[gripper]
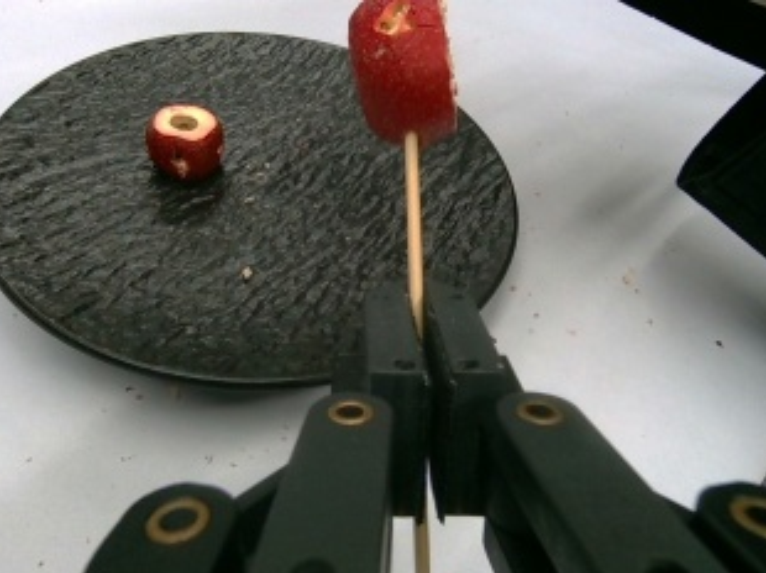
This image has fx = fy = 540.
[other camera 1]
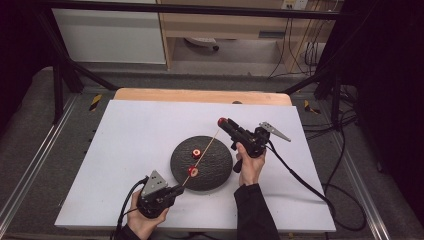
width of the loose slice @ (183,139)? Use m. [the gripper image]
0.029
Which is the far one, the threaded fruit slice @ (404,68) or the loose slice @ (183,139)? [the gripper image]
loose slice
